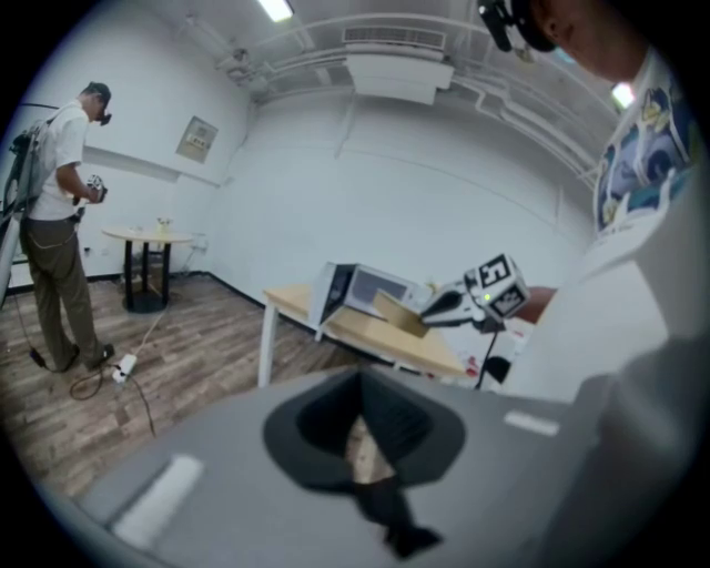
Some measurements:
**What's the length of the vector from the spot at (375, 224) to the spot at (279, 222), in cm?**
114.4

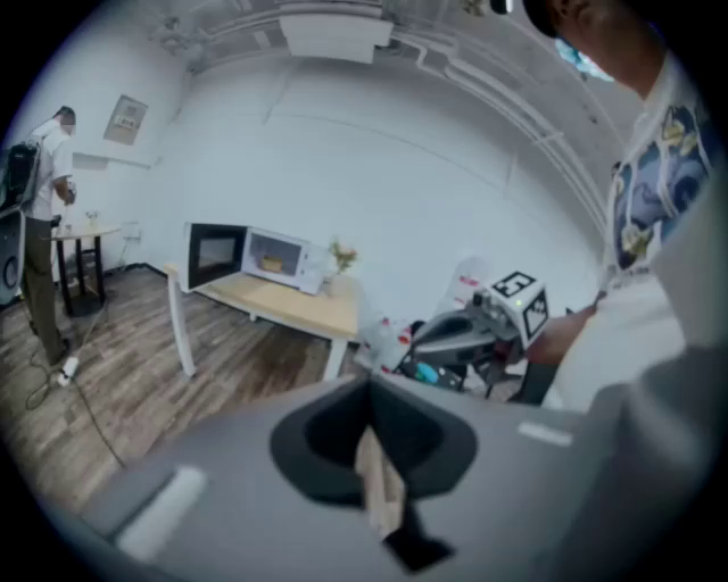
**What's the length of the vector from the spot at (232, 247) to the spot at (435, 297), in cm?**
167.8

